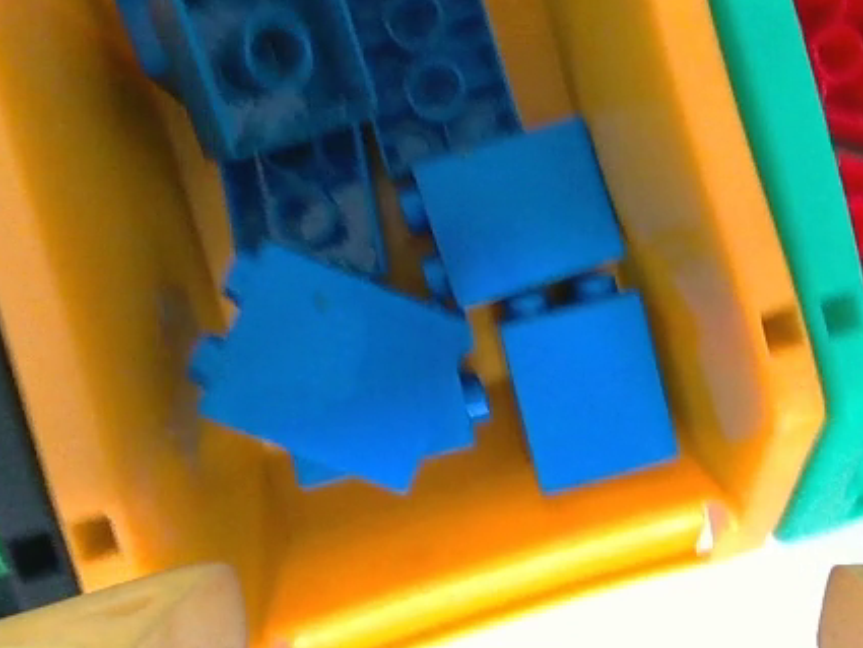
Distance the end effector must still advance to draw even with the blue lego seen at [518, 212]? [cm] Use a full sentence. Only counting the approach direction, the blue lego seen at [518, 212] is forward of the fingertip plane by 9.4 cm.
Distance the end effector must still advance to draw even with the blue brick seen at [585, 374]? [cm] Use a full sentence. Only counting the approach direction, the blue brick seen at [585, 374] is forward of the fingertip plane by 8.1 cm.
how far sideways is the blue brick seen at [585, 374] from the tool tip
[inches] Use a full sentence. The side-to-side move that centers the gripper on the blue brick seen at [585, 374] is 0.5 in to the right.
